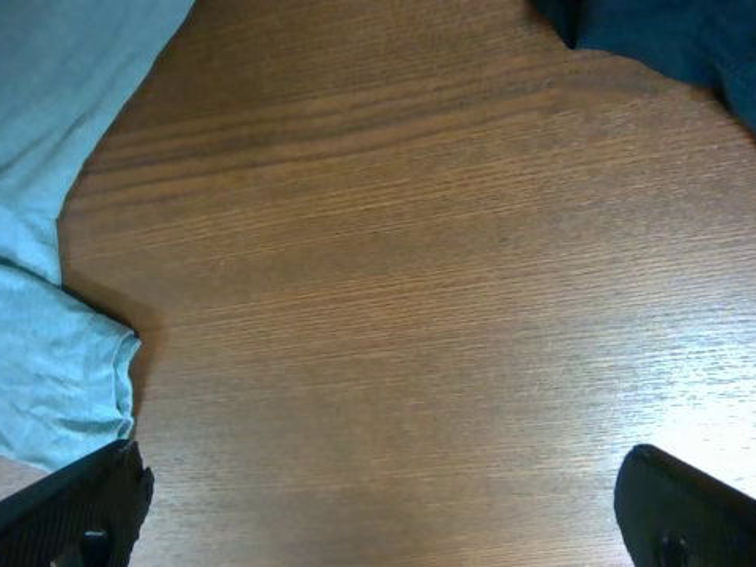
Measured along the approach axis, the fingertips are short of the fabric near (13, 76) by 21.2cm.
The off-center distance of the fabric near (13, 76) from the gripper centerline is 19.4cm to the left.
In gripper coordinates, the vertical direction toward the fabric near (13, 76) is up.
